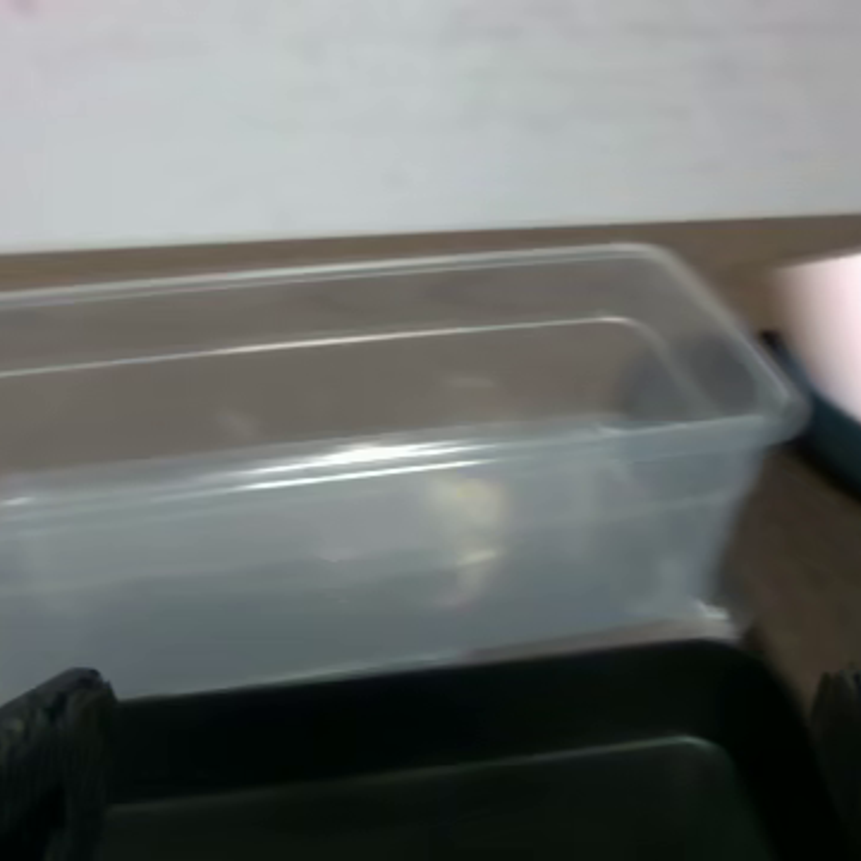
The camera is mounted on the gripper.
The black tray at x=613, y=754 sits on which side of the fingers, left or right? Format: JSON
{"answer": "right"}
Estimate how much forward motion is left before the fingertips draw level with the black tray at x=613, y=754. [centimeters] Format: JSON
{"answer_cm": 11.3}
